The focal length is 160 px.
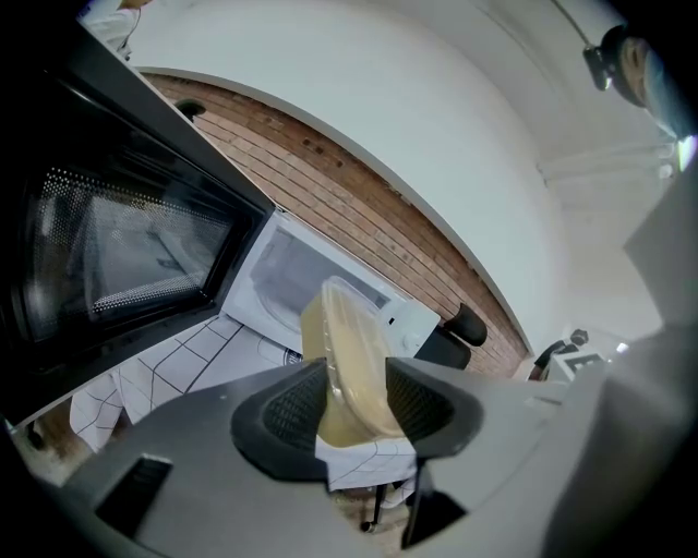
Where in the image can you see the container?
(350, 371)

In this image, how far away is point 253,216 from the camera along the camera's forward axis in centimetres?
21.6

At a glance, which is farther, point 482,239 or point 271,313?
point 482,239

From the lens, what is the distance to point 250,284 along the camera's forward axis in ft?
1.195

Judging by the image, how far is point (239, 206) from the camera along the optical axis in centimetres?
17.7

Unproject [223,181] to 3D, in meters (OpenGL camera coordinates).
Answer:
(-0.127, 0.096, -0.125)

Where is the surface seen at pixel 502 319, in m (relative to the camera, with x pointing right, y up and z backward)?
(1.347, -0.373, -1.137)

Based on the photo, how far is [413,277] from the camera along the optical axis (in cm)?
86.5

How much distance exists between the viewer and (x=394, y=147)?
1.937 feet

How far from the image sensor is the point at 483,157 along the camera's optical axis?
68.9 centimetres

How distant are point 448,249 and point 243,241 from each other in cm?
99.9

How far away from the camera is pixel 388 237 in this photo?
0.797 meters

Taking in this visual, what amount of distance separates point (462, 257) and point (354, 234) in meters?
0.708

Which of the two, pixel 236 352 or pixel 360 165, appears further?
pixel 360 165

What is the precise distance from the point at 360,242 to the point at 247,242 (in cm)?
58.5

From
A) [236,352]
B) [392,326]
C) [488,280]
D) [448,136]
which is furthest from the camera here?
[488,280]

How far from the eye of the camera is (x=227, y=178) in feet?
0.417

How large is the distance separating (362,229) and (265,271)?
1.575 ft
